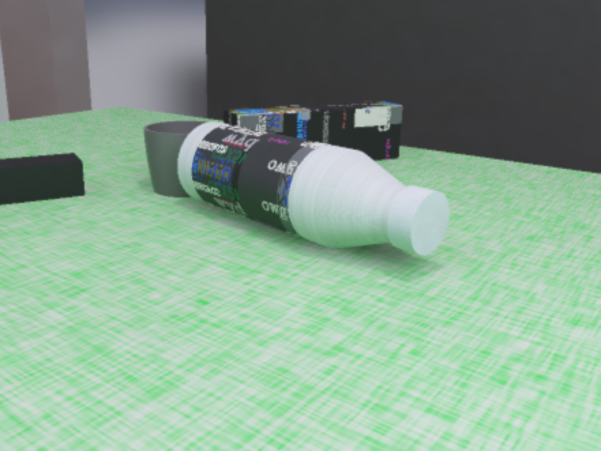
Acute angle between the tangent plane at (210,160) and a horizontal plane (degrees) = 67 degrees
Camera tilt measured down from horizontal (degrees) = 19 degrees
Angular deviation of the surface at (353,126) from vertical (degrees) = 0 degrees
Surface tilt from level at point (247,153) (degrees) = 46 degrees
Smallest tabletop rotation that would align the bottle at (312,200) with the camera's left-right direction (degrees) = 45 degrees
